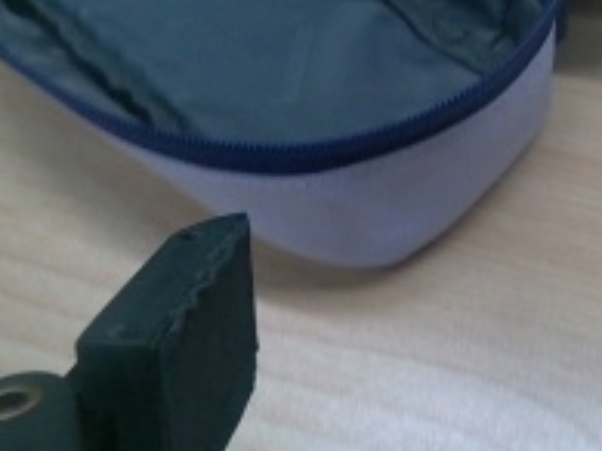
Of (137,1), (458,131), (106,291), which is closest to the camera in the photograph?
(458,131)

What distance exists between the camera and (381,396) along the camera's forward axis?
6.27 inches

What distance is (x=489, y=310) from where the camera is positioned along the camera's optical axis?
0.165 m

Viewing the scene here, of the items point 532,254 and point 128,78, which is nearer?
point 532,254

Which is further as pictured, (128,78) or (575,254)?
(128,78)

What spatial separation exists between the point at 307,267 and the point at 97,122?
64 mm

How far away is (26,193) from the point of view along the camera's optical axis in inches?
8.74

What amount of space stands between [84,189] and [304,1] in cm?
9.8

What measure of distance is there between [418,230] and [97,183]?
0.106 m

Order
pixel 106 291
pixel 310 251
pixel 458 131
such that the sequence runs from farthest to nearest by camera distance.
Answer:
pixel 106 291, pixel 310 251, pixel 458 131

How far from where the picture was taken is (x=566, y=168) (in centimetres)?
18.5

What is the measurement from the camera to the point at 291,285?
0.599 ft

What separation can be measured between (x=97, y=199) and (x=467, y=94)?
12.1 cm

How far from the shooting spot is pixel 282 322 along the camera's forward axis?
0.176 meters

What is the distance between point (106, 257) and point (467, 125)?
0.110 meters

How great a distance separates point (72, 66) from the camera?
217 millimetres

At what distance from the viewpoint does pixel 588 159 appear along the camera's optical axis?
18.6cm

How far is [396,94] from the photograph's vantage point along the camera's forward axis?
0.204 m

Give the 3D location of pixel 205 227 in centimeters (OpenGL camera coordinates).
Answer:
(-1.3, 0.0, -9.8)

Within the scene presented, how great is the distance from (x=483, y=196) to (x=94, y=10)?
0.515ft

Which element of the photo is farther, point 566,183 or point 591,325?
point 566,183

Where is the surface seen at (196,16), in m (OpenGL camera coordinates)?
(-0.036, 0.074, -0.247)

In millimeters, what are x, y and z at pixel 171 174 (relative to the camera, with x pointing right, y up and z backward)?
(-32, 13, -176)
